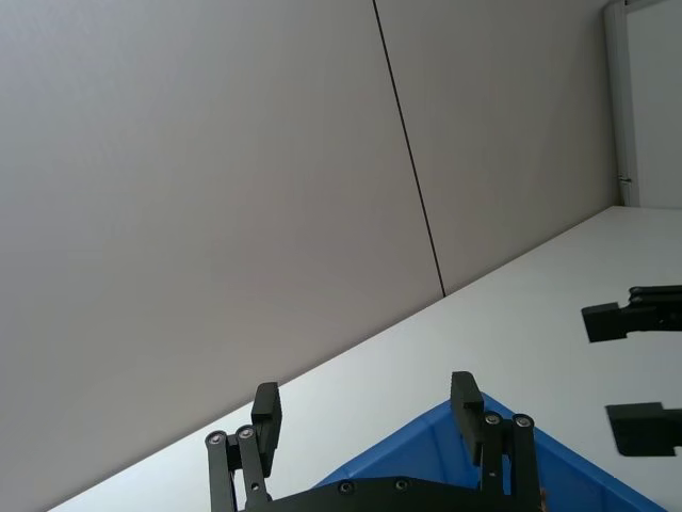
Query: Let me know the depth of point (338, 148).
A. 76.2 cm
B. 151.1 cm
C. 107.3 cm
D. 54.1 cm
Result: D
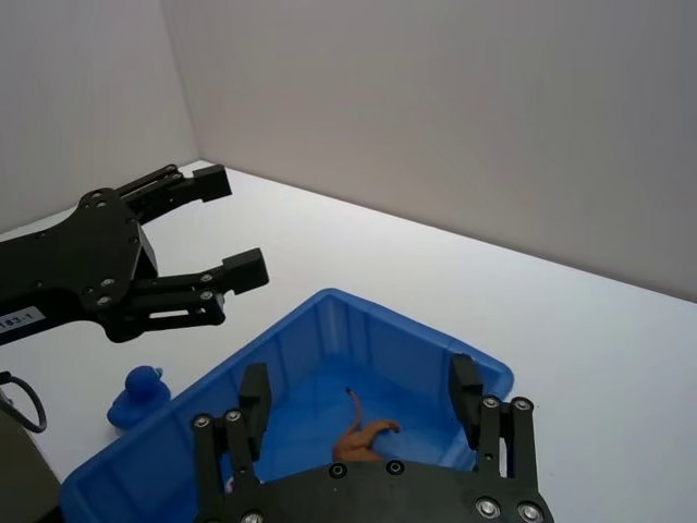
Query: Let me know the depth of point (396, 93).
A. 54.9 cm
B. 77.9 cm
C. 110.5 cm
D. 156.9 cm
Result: A
